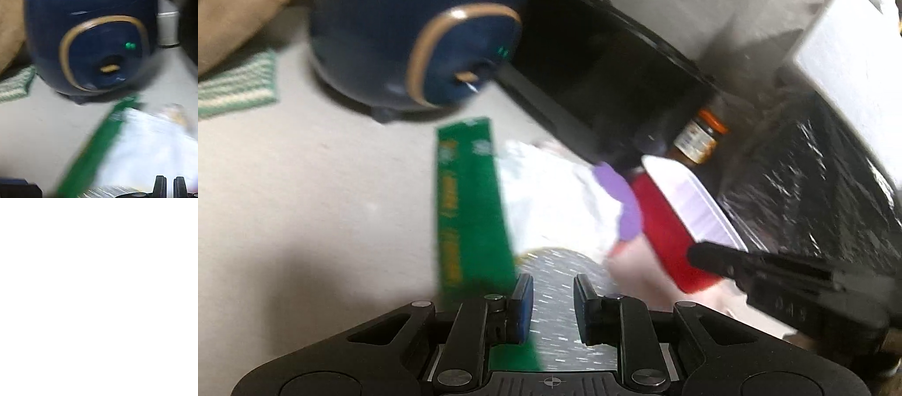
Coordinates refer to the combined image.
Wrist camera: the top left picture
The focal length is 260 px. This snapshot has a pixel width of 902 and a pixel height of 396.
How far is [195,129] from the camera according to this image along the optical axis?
331mm

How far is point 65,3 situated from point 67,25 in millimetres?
28

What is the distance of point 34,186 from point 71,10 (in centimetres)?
22.2

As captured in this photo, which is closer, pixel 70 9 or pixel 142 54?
pixel 70 9

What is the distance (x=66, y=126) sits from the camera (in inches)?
15.37

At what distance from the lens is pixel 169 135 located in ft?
0.857

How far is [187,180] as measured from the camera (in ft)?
0.754

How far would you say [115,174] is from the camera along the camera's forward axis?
0.893 ft

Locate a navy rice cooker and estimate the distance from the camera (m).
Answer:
(94, 27), 0.323 m

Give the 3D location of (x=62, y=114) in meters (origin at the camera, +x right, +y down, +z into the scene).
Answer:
(-0.059, 0.024, 0.419)

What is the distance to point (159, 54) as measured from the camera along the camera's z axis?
53.6 cm

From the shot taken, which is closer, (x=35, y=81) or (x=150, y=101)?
(x=150, y=101)

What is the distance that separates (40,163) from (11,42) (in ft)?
0.871

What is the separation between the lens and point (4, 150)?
1.231 feet

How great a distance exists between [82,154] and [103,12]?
0.583 ft

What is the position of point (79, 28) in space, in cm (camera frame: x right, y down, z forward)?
(-2.8, -9.0, 32.5)

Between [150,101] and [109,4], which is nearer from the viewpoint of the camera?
[109,4]

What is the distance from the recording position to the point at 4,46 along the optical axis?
0.496 metres
